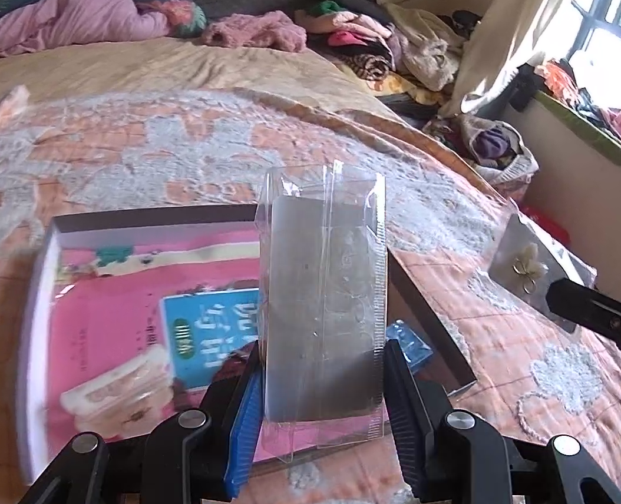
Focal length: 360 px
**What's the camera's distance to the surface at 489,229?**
About 50.6 centimetres

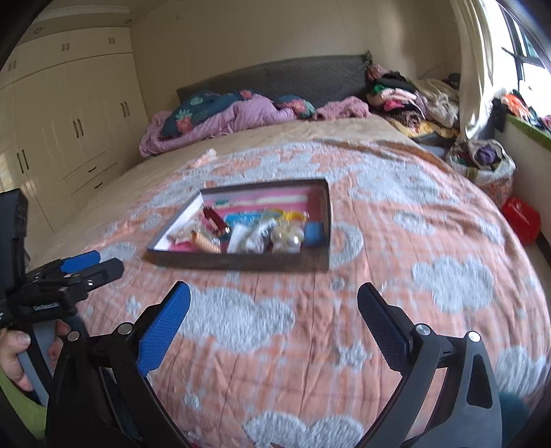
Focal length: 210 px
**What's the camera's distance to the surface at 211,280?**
About 29.6 centimetres

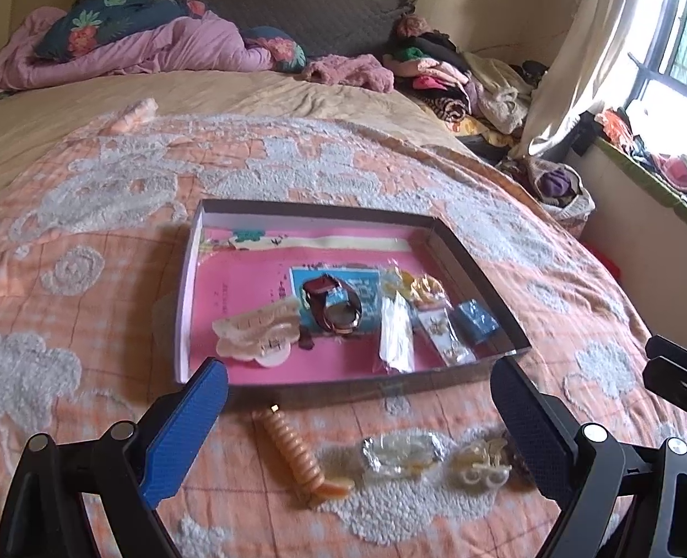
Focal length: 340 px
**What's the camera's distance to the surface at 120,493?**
About 4.7 centimetres

